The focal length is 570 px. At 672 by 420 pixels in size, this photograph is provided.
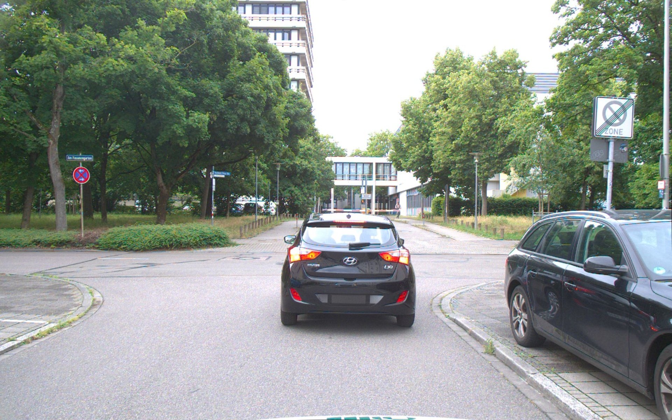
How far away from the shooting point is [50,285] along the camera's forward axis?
1141 centimetres

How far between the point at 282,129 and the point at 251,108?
14.7ft

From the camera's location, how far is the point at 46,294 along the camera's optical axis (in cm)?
1032

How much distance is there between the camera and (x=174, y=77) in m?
25.4

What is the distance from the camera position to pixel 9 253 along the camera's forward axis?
65.6 feet

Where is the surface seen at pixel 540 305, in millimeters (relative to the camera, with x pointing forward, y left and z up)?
(5677, -2004, -948)

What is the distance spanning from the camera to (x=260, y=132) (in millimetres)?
27091

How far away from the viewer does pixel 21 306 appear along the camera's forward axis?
9.05 m

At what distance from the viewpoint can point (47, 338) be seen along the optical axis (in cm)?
711

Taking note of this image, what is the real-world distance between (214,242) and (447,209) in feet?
99.8

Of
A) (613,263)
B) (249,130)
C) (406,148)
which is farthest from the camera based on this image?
(406,148)

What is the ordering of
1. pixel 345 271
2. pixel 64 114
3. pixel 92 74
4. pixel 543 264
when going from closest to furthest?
pixel 543 264
pixel 345 271
pixel 92 74
pixel 64 114

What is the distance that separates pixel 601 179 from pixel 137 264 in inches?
1350

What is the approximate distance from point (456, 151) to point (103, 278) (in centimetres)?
3140

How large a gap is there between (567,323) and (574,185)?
148 ft

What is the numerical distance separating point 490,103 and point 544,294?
3601 centimetres

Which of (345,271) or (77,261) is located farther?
(77,261)

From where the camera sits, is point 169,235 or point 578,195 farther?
point 578,195

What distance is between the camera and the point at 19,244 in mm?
20833

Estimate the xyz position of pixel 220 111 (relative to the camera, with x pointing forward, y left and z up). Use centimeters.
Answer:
(2556, 547, 409)

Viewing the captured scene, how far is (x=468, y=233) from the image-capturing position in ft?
98.0

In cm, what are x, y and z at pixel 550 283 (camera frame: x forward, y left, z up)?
(560, -207, -73)
